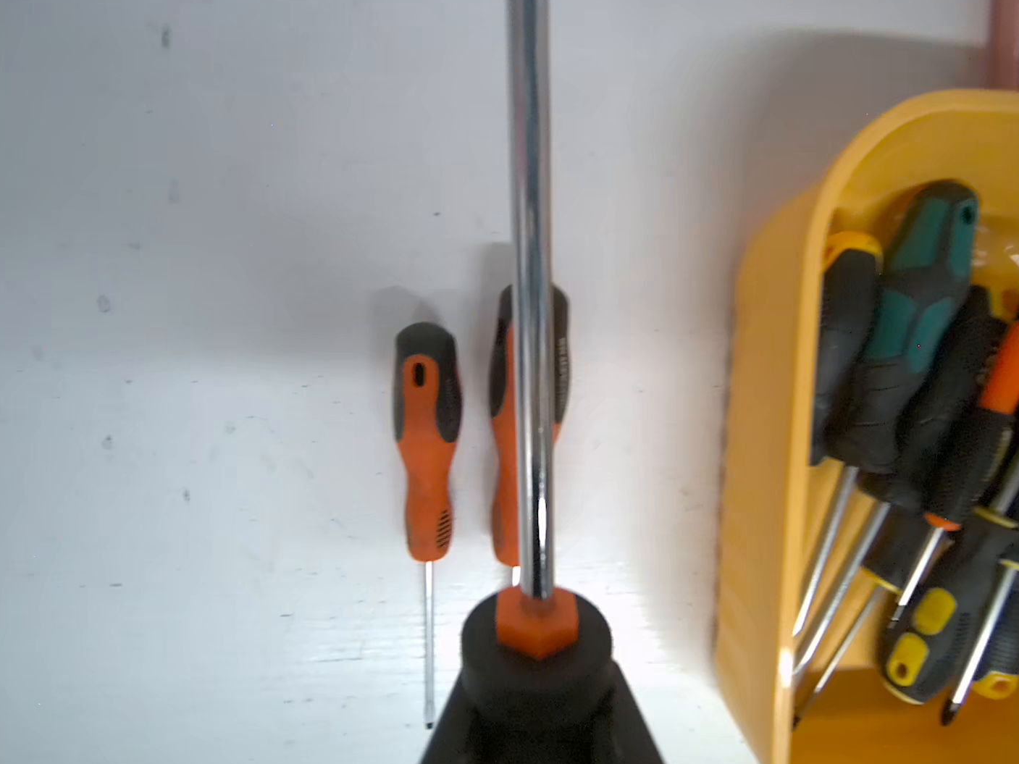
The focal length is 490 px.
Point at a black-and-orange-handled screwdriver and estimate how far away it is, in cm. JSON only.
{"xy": [424, 346], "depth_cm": 16.9}
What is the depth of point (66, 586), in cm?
18.5
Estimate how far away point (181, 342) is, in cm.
18.2
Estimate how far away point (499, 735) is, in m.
0.075
